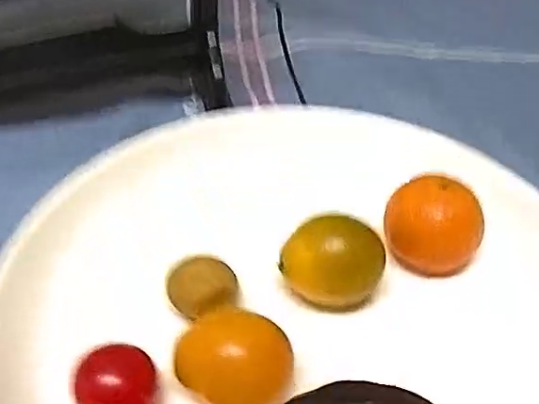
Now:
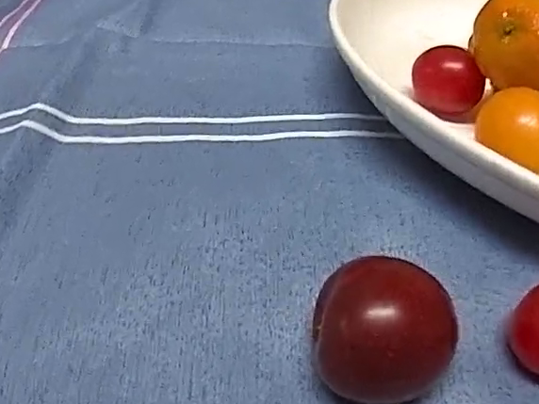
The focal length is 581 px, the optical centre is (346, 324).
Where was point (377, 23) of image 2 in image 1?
[65, 275]
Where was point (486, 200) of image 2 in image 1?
out of view
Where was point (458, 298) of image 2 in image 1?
out of view
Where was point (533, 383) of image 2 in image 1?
out of view
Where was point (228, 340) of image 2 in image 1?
out of view
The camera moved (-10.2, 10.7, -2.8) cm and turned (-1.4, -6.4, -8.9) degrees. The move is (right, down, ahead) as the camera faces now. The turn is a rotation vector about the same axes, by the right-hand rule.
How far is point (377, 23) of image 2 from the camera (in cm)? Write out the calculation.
In image 1: (65, 275)
Lens distortion: too large to triangulate
Estimated depth ≈ 26.0 cm
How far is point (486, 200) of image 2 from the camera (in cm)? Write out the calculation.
In image 1: out of view, so can't triangulate
Estimated depth ≈ 21.3 cm
